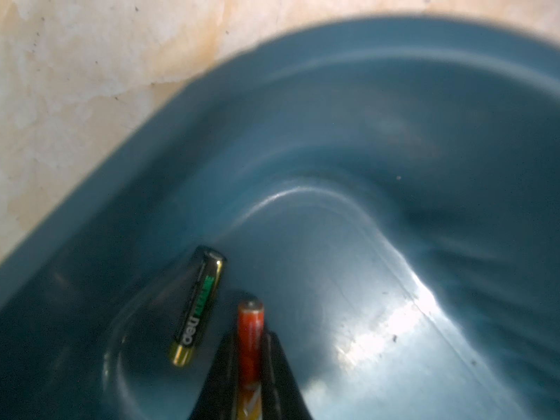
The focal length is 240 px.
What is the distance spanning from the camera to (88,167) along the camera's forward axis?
9.8 cm

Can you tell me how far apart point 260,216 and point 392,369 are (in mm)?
78

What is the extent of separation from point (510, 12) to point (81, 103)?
17.5cm

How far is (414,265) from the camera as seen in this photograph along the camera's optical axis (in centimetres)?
9.9

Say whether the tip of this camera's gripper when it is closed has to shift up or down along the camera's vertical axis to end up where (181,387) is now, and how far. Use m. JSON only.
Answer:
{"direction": "down", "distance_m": 0.021}

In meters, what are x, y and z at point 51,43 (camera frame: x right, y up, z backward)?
(-0.103, 0.071, -0.096)

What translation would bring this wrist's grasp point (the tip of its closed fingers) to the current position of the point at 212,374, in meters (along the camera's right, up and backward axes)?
(-0.011, 0.004, 0.025)

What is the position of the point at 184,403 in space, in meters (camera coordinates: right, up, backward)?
(-0.041, -0.078, -0.097)

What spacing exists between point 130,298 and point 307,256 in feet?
0.248

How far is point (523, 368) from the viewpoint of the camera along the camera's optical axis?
0.092 meters

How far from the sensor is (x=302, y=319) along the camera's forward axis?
98 millimetres

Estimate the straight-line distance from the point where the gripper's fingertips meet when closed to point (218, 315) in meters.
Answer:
0.019

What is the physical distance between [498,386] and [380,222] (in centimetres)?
7.6

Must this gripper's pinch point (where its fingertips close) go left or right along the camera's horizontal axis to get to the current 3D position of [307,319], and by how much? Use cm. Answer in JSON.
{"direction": "right", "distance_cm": 2.0}

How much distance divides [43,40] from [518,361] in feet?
0.744

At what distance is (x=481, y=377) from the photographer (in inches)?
3.99

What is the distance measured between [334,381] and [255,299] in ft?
0.147

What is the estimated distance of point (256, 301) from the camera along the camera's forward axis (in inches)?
3.73

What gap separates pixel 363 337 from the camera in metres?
0.098

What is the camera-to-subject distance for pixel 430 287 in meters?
0.099

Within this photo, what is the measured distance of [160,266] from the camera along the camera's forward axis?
93 millimetres

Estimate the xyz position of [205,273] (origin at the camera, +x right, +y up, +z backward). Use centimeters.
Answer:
(-3.0, -2.3, -8.9)
